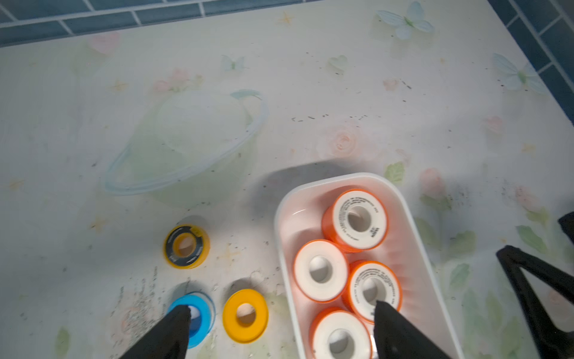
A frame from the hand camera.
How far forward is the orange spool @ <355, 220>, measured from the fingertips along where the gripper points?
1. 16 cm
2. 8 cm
1. 16 cm
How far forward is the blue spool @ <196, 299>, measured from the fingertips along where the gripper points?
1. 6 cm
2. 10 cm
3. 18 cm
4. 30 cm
2. 10 cm
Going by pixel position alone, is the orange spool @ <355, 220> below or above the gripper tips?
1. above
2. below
1. above
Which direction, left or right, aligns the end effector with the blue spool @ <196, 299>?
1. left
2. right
1. left
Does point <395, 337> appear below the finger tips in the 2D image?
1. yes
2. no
1. yes
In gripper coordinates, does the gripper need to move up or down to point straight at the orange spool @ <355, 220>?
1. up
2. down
2. down
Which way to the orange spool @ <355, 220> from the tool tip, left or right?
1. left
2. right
2. right
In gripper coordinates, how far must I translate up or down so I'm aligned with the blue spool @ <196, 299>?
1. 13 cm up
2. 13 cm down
2. 13 cm down
